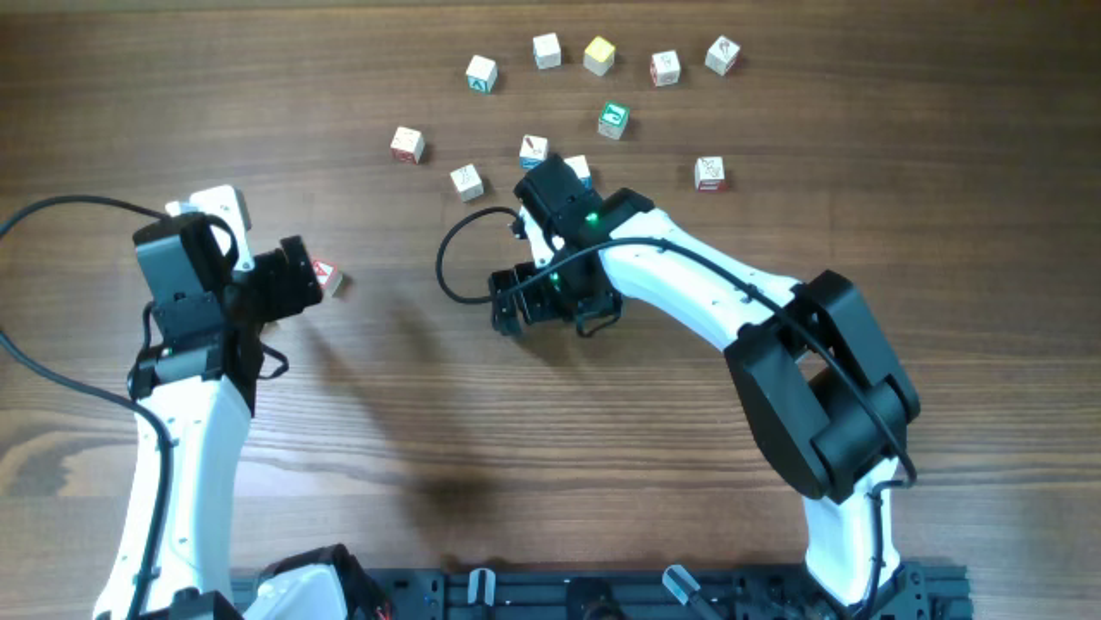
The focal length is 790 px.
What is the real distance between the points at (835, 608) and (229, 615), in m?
0.512
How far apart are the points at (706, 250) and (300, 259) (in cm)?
39.5
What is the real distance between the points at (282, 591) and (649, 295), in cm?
37.5
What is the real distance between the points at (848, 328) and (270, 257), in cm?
50.3
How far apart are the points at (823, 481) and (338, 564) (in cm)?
42.5
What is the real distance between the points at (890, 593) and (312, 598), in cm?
48.9
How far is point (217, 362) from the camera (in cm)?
55.3
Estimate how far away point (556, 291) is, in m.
0.792
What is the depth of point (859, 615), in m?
0.667
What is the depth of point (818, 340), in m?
0.538
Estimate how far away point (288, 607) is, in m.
0.585
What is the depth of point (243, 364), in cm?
57.8
